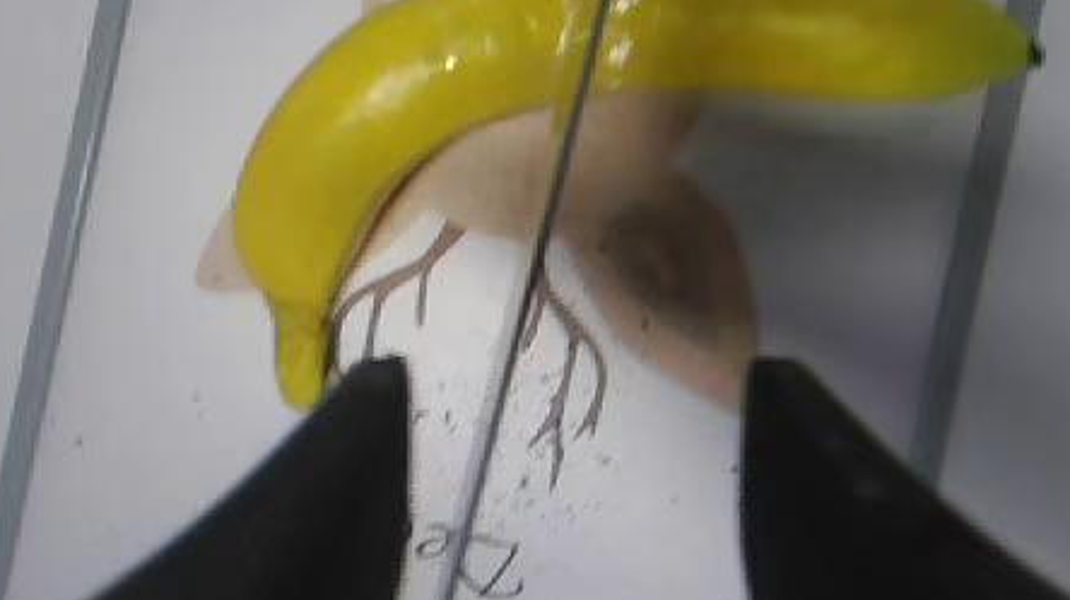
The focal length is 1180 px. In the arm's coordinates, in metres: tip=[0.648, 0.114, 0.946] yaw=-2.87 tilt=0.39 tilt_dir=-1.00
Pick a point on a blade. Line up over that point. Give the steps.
Blade: at (538, 227)
Where the gripper would land: (647, 278)
Offset right in the image ≈ -0.027 m
Offset up in the image ≈ 0.012 m
Image right, in the arm's axes = (cos(yaw), sin(yaw)) = (cos(-2.87), sin(-2.87)) = (-0.963, -0.268)
Image up, in the arm's axes = (-sin(yaw), cos(yaw)) = (0.268, -0.963)
Move = offset right × image right + offset up × image up = -0.027 × (-0.963, -0.268) + 0.012 × (0.268, -0.963) = (0.029, -0.004) m
Goal = tip + move = (0.648, 0.114) + (0.029, -0.004) = (0.677, 0.110) m
Length of the move = √(0.029² + (-0.004)²) = 0.029 m
Already lined up (within 0.02 m)? 0.029 ≥ 0.02, so no
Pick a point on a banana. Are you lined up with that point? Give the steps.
Banana: at (789, 27)
Where the gripper would land: (647, 278)
Offset right in the image ≈ 0.030 m
Offset up in the image ≈ 0.057 m
Image right, in the arm's axes = (cos(yaw), sin(yaw)) = (cos(-2.87), sin(-2.87)) = (-0.963, -0.268)
Image up, in the arm's axes = (-sin(yaw), cos(yaw)) = (0.268, -0.963)
Move = offset right × image right + offset up × image up = 0.030 × (-0.963, -0.268) + 0.057 × (0.268, -0.963) = (-0.014, -0.063) m
Goal = tip + move = (0.648, 0.114) + (-0.014, -0.063) = (0.634, 0.051) m
Length of the move = √((-0.014)² + (-0.063)²) = 0.065 m
Lined up (within 0.02 m)? 0.065 ≥ 0.02, so no
